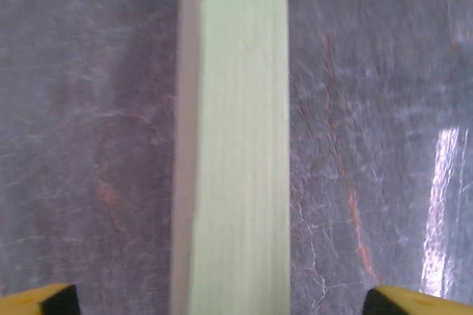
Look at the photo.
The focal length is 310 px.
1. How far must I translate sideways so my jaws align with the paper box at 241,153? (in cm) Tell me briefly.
Best guess: 0.7 centimetres to the right.
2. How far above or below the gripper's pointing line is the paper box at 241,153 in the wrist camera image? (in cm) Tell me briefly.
It's 3.5 centimetres up.
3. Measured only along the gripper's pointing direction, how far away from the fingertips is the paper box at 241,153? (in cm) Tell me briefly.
Roughly 3.2 centimetres ahead of the tips.
